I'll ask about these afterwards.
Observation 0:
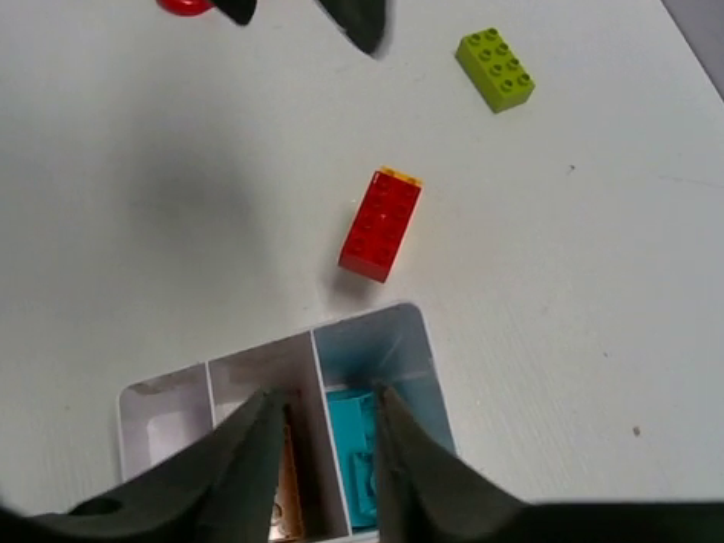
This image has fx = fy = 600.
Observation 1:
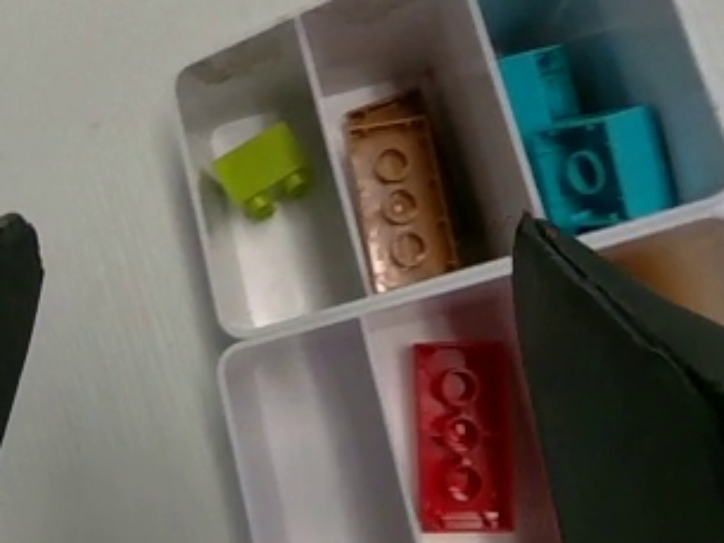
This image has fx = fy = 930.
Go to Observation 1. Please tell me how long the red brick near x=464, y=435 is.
6.4 cm
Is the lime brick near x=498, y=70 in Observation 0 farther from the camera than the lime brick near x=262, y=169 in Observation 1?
yes
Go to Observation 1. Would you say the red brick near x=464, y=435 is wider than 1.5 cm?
yes
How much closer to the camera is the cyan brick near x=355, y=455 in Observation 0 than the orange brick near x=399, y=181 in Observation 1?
6.1 cm
